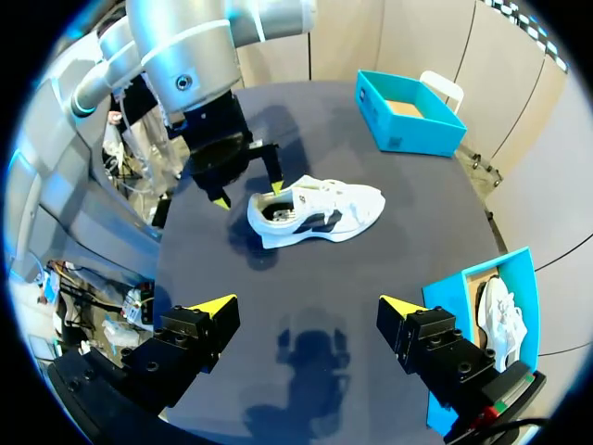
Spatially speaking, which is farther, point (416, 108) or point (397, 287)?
point (416, 108)

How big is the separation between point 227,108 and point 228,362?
43.5 cm

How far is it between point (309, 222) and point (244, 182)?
0.245 m

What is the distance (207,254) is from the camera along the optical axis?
1.345 feet

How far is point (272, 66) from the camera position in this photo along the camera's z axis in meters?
1.352

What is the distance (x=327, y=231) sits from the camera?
39.0 centimetres

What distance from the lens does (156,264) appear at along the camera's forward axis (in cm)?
68.5

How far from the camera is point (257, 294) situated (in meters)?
0.372

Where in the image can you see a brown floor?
[478,176]

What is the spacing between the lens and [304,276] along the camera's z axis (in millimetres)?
387

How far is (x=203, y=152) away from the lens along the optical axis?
0.181 meters

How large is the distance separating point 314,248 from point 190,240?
0.310 meters

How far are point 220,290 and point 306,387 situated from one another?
269 millimetres

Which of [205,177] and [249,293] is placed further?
[249,293]

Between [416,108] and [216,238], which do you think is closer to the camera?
[216,238]

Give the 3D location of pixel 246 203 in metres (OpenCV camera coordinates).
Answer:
(-0.154, -0.061, 0.466)

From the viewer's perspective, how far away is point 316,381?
292mm

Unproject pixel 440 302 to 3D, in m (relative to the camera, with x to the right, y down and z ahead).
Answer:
(0.250, 0.141, 0.289)
